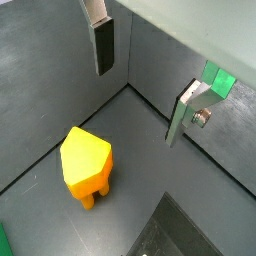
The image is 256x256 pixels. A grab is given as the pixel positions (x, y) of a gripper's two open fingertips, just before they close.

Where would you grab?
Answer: [[60, 187], [117, 152]]

